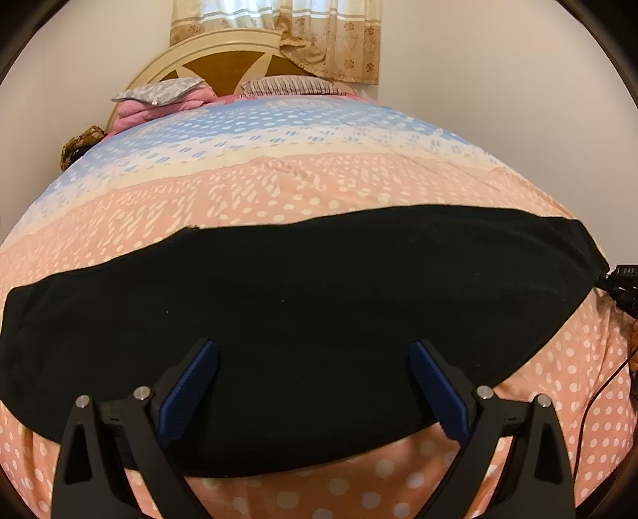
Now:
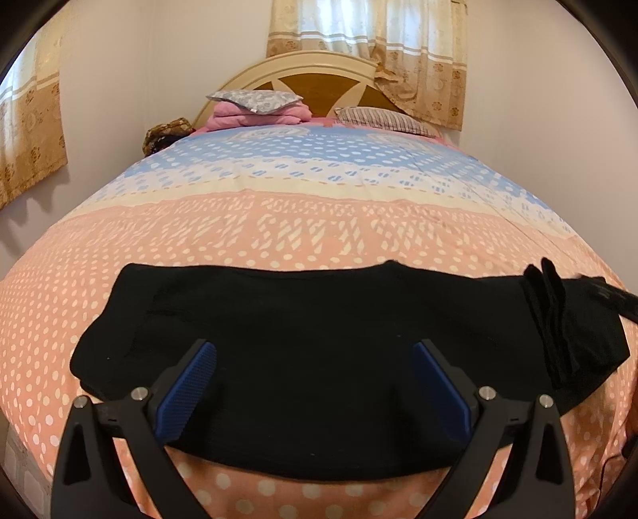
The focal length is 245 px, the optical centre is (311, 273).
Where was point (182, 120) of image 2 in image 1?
[93, 128]
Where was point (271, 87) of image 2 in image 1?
[176, 75]
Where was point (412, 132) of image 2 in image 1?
[320, 92]
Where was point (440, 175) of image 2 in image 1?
[327, 126]
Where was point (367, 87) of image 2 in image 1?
[273, 56]
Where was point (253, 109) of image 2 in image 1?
[154, 101]
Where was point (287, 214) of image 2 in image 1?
[135, 204]
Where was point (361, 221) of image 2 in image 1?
[200, 191]
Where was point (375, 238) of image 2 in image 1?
[205, 205]
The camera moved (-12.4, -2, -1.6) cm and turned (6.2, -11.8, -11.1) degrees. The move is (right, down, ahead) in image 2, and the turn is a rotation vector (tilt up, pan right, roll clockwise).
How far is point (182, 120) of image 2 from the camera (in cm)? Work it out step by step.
Match in image 1: (93, 128)
Lens distortion: too large to triangulate
Depth by eye ≈ 128.8 cm
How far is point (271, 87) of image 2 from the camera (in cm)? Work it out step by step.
Match in image 1: (176, 75)
Lens distortion: too large to triangulate
Depth by eye ≈ 133.3 cm
